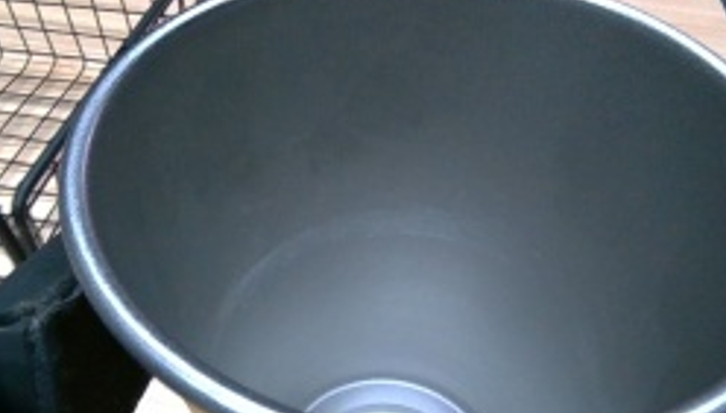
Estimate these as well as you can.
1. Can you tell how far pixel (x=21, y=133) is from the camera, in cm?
That's 25 centimetres.
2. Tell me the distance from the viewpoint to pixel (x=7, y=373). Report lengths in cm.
Looks like 6 centimetres.
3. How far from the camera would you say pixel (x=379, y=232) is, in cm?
12 centimetres, roughly.
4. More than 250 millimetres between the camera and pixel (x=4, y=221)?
Nope
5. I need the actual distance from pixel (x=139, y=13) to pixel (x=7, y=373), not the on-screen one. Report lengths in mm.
It comes to 281 millimetres.
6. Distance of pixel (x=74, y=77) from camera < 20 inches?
Yep
